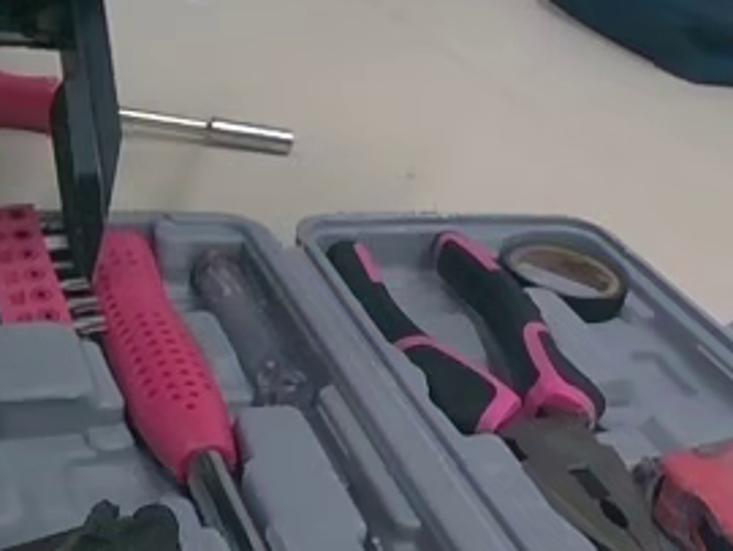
- deeper object, the surface at (158,473) vs the surface at (82,248): the surface at (82,248)
- distance from camera to the surface at (183,354): 0.280 meters
- range to the surface at (158,308): 0.299 meters
- the surface at (33,460) observed depth: 0.250 meters
